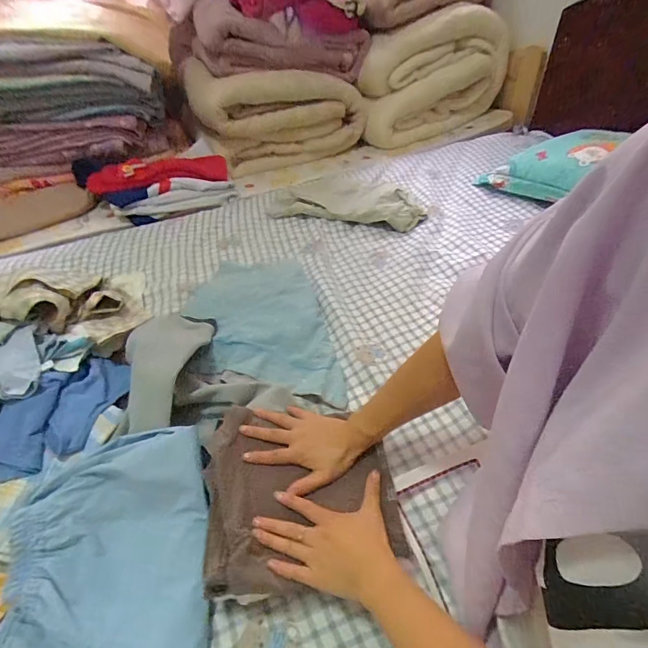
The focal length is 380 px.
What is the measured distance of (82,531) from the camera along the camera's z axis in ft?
1.403

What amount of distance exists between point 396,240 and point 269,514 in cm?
64.0

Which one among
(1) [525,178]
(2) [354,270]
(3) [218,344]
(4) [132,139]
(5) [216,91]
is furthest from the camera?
(5) [216,91]

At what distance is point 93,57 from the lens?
1017 millimetres

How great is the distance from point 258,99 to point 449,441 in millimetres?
1232

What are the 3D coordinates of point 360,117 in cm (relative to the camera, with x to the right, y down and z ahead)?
(11.7, -66.6, 123.5)

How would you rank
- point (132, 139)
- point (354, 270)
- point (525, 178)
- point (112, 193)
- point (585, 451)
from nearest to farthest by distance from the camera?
1. point (585, 451)
2. point (354, 270)
3. point (525, 178)
4. point (112, 193)
5. point (132, 139)

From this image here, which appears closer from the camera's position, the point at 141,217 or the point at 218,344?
the point at 218,344

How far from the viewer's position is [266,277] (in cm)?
75.4

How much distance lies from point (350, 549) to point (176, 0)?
5.258 feet

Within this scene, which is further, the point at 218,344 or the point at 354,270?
the point at 354,270

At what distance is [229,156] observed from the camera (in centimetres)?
118.0

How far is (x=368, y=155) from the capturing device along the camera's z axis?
1229 mm

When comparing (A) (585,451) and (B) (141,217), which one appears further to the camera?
(B) (141,217)

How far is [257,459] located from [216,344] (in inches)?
9.72

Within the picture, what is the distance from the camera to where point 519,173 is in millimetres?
916

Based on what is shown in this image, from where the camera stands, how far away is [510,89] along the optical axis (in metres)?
1.361

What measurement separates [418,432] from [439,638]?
0.911 ft

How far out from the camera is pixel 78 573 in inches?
16.00

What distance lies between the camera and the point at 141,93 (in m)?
1.104

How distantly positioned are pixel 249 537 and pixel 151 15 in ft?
4.927

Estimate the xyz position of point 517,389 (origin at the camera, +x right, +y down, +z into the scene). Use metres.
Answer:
(0.112, 0.038, 0.221)

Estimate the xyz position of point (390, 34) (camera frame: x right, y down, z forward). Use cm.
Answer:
(19.5, -84.9, 111.9)
